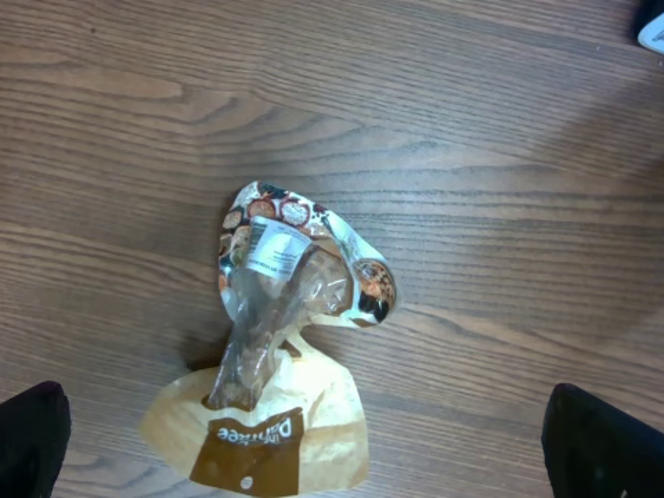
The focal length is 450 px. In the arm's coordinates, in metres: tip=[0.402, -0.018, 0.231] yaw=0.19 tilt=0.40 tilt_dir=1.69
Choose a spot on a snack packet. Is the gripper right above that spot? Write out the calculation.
Snack packet: pixel (252, 423)
Spot straight below the gripper: (288, 286)
Error right in the picture ≈ -0.021 m
Error up in the picture ≈ -0.089 m
Picture right, in the arm's axes = (cos(yaw), sin(yaw)) = (cos(0.19), sin(0.19)) = (0.982, 0.189)
Picture up, in the arm's axes = (-sin(yaw), cos(yaw)) = (-0.189, 0.982)
Move = error right × picture right + error up × picture up = -0.021 × (0.982, 0.189) + (-0.089) × (-0.189, 0.982) = (-0.004, -0.091) m
Goal = tip + move = (0.402, -0.018) + (-0.004, -0.091) = (0.398, -0.109) m
Distance to move = √((-0.004)² + (-0.091)²) = 0.091 m
Lined up (within 0.02 m)? 0.091 ≥ 0.02, so no
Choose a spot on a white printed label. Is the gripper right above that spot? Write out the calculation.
White printed label: pixel (277, 246)
Spot straight below the gripper: (288, 286)
Error right in the picture ≈ -0.007 m
Error up in the picture ≈ 0.025 m
Picture right, in the arm's axes = (cos(yaw), sin(yaw)) = (cos(0.19), sin(0.19)) = (0.982, 0.189)
Picture up, in the arm's axes = (-sin(yaw), cos(yaw)) = (-0.189, 0.982)
Move = error right × picture right + error up × picture up = -0.007 × (0.982, 0.189) + 0.025 × (-0.189, 0.982) = (-0.012, 0.023) m
Goal = tip + move = (0.402, -0.018) + (-0.012, 0.023) = (0.390, 0.005) m
Distance to move = √((-0.012)² + 0.023²) = 0.026 m
Lined up (within 0.02 m)? 0.026 ≥ 0.02, so no
